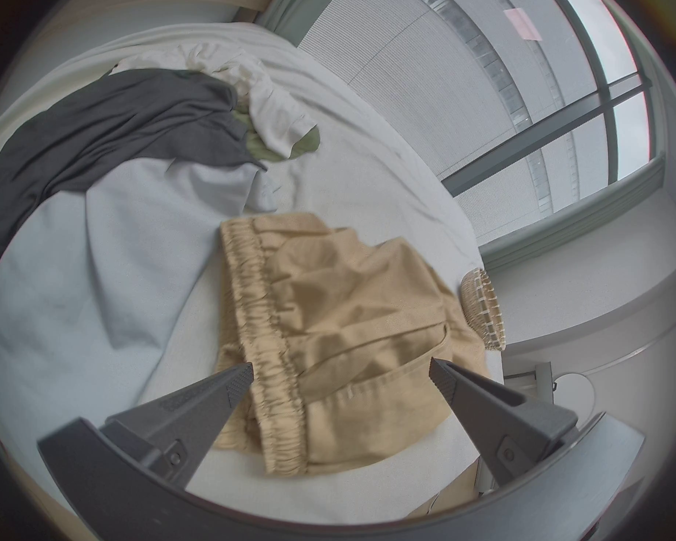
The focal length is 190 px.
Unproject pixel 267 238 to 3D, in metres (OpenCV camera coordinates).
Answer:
(-0.056, -0.026, 0.146)

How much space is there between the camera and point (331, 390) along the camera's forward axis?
0.361ft

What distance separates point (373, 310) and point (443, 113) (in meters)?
1.350

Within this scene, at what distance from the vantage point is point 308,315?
0.134 m

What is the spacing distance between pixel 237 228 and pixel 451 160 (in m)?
1.493

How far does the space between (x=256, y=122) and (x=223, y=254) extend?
191 millimetres

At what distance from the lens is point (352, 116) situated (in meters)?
0.489

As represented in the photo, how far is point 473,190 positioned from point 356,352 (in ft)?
5.085

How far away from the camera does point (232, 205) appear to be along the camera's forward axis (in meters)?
0.160

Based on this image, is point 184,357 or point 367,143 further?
point 367,143

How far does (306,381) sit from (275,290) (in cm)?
6.6

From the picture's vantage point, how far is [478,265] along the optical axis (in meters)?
0.913

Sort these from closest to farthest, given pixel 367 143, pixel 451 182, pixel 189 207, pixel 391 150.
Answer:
pixel 189 207
pixel 367 143
pixel 391 150
pixel 451 182

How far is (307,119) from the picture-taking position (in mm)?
260

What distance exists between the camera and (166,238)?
0.109m

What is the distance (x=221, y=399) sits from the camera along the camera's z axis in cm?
6.1

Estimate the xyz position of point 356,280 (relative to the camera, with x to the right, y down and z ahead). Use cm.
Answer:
(1.4, 0.8, 14.6)

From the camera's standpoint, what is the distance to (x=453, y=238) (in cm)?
69.1

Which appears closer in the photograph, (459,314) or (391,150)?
(459,314)

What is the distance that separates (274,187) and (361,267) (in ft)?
0.508

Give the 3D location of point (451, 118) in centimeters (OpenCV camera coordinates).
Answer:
(70.1, -93.3, 85.5)

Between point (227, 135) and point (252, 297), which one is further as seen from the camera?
point (227, 135)

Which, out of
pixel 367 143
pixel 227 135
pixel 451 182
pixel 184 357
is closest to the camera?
pixel 184 357
